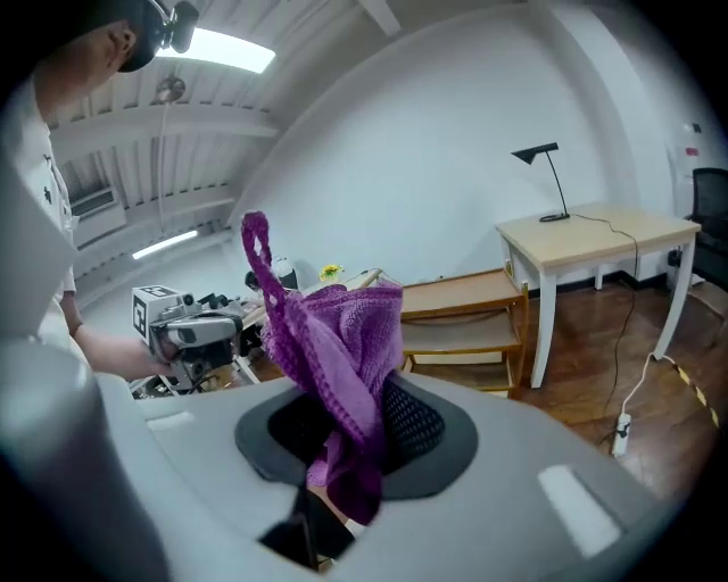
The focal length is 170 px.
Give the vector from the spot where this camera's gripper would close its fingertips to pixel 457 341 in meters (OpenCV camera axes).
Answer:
(0.388, 0.166, 0.517)

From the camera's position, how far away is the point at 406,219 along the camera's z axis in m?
1.437

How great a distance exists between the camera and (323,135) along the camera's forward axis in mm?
1386

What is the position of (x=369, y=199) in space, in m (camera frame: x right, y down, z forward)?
(0.053, -0.832, 1.511)

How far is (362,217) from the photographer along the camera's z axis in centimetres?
162.8

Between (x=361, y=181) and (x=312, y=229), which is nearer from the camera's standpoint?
(x=361, y=181)

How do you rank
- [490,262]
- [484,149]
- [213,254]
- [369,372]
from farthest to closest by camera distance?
[213,254] → [490,262] → [484,149] → [369,372]

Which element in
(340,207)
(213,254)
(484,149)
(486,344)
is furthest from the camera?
(213,254)

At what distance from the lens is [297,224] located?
2073 mm

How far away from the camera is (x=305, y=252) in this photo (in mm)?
2228

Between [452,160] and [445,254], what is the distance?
30.13 inches

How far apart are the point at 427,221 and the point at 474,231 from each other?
403mm

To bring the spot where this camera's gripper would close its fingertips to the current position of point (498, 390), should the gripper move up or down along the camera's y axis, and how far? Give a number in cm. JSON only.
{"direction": "down", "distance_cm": 40.5}

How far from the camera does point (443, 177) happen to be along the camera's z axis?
1.141 metres

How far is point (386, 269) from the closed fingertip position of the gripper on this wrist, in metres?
1.691

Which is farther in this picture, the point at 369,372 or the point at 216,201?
the point at 216,201

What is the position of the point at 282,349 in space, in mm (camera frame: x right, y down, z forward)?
(-37, 28, 71)

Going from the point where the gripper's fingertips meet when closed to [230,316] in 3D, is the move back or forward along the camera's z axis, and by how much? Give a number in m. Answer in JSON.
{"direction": "forward", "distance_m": 0.095}

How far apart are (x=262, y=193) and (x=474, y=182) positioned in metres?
2.668

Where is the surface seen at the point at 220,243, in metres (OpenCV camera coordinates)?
(-3.276, -1.000, 3.178)

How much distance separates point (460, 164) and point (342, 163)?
1.061 m

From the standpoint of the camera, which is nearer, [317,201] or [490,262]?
[490,262]

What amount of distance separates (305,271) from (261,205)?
1.270 meters

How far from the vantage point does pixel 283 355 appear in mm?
71

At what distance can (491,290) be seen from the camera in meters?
0.541

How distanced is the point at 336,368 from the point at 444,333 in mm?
766

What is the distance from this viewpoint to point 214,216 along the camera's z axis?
2.838m
